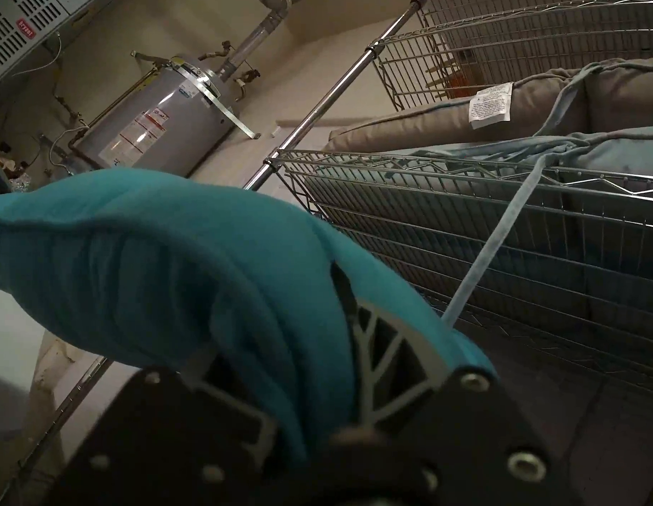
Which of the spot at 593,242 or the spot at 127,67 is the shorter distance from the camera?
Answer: spot at 593,242
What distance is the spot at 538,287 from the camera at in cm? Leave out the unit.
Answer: 49.6
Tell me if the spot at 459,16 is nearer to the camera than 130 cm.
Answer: yep
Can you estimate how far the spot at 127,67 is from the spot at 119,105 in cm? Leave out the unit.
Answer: 49.8
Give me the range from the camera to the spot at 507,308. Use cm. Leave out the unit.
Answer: 61.3
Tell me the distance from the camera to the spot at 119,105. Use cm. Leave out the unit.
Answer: 192.0
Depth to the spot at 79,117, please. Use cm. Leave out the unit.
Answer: 194.3
